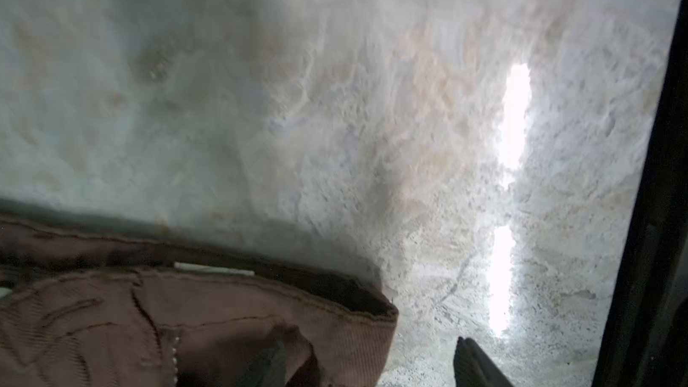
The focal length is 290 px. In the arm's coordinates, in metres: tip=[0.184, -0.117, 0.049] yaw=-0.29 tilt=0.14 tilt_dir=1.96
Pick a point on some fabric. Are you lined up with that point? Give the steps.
Fabric: at (71, 357)
Where the gripper would land: (374, 270)
Gap right in the picture ≈ -0.158 m
Gap up in the picture ≈ -0.047 m
Picture right, in the arm's axes = (cos(yaw), sin(yaw)) = (cos(-0.29), sin(-0.29)) = (0.958, -0.286)
Picture up, in the arm's axes = (-sin(yaw), cos(yaw)) = (0.286, 0.958)
Move = gap right * picture right + gap up * picture up = -0.158 * (0.958, -0.286) + (-0.047) * (0.286, 0.958) = (-0.165, 0.000) m
New position = tip + move = (0.184, -0.117) + (-0.165, 0.000) = (0.019, -0.117) m
Distance to move = sqrt((-0.165)^2 + 0.000^2) = 0.165 m
Lined up (within 0.02 m)? 0.165 >= 0.02, so no
